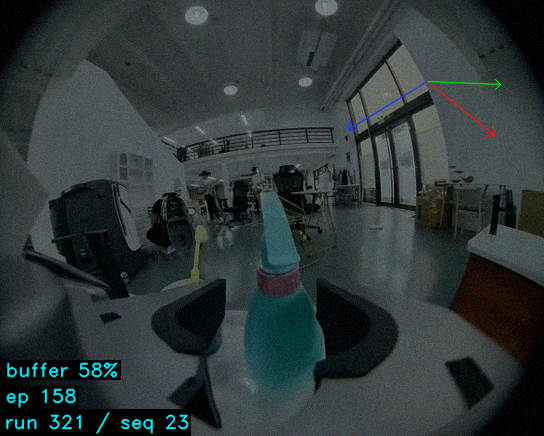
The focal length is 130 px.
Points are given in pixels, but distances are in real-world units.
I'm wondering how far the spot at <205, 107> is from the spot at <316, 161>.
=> 5.23 m
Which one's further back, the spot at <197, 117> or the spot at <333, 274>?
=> The spot at <197, 117>
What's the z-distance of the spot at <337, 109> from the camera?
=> 4.19 m
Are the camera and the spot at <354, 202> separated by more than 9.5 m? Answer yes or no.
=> No
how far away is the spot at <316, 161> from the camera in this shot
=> 5.42 m
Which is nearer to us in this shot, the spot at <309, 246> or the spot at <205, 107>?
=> The spot at <309, 246>
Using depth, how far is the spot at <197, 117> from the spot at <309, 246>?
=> 6.38 m
